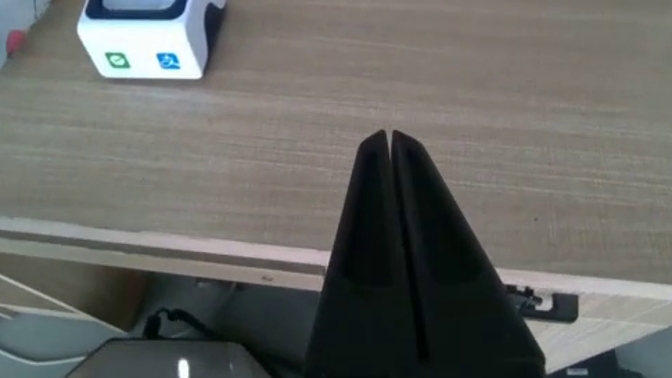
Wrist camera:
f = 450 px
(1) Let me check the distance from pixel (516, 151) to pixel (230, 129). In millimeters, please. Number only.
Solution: 237
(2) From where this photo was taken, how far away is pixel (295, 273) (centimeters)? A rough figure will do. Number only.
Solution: 35
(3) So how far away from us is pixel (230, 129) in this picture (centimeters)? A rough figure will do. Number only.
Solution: 38
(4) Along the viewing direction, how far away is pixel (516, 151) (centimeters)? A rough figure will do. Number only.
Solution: 37
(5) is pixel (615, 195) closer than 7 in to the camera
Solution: nope
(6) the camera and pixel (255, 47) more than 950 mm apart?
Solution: nope
